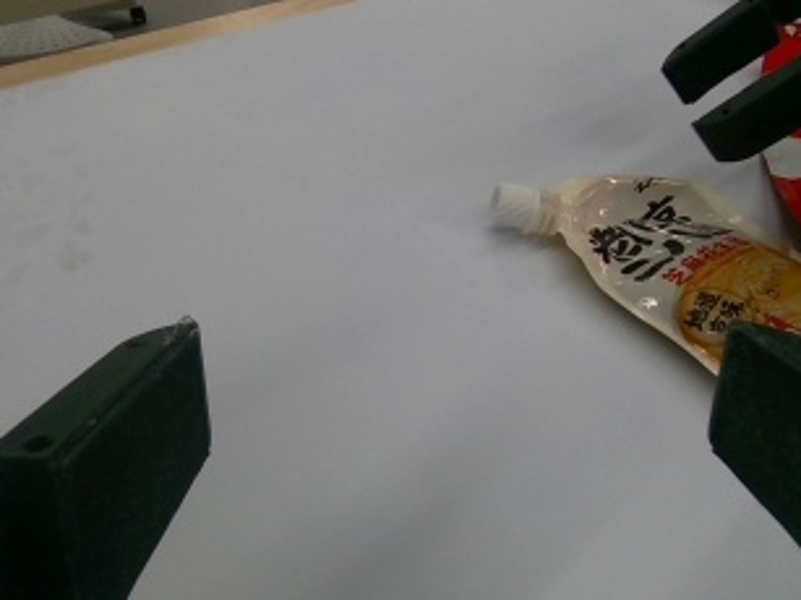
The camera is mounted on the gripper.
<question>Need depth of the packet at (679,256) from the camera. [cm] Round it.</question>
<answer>Approximately 22 centimetres.</answer>
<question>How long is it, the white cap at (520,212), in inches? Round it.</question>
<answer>It's about 1 inch long.</answer>
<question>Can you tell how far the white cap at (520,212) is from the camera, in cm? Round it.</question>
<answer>Maybe 24 centimetres.</answer>
